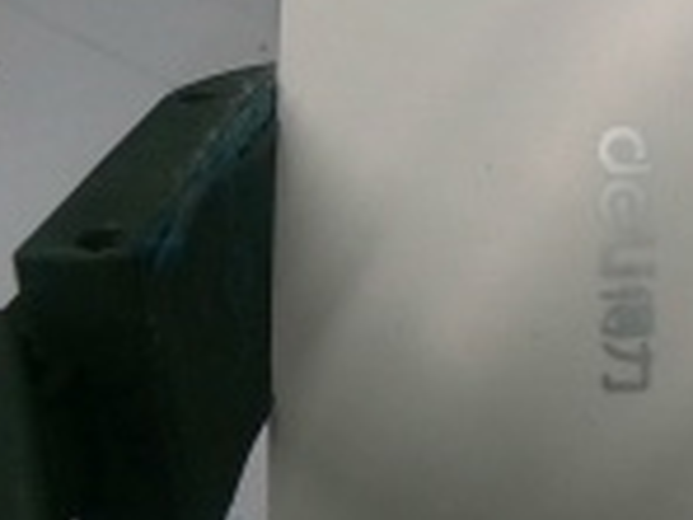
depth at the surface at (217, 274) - 3.5in
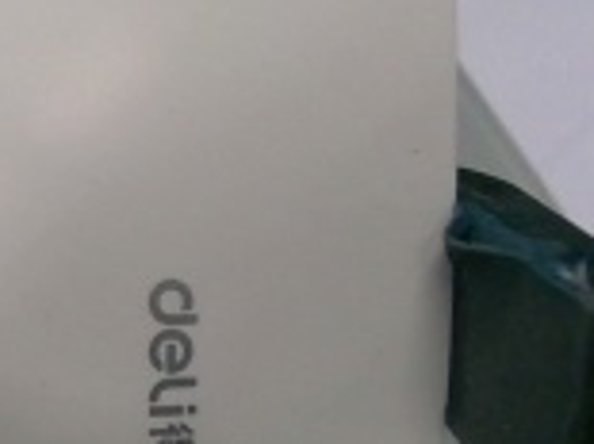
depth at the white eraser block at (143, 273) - 3.6in
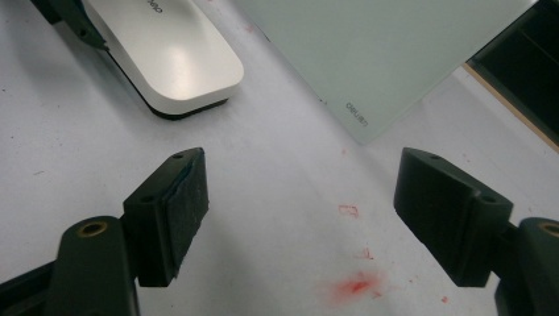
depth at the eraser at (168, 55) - 6.0in
